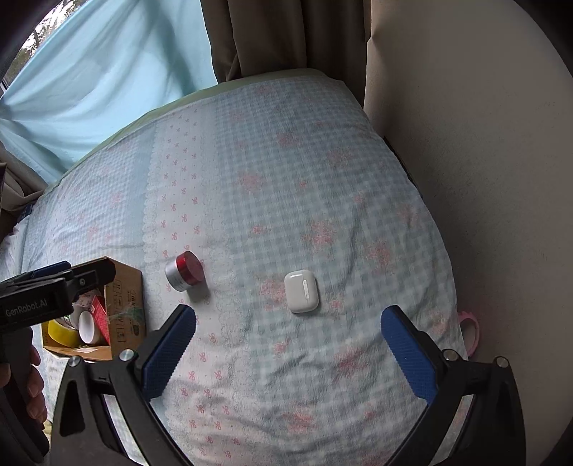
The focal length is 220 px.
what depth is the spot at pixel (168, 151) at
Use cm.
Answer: Approximately 43.8 cm.
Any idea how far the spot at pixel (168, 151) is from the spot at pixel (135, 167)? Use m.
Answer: Approximately 0.107 m.
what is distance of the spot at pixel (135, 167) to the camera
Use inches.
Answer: Approximately 17.3 in.
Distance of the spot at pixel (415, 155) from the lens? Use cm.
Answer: Approximately 48.7 cm.
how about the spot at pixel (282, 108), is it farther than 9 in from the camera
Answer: Yes.
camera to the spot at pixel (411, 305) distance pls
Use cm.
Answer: Approximately 27.5 cm.
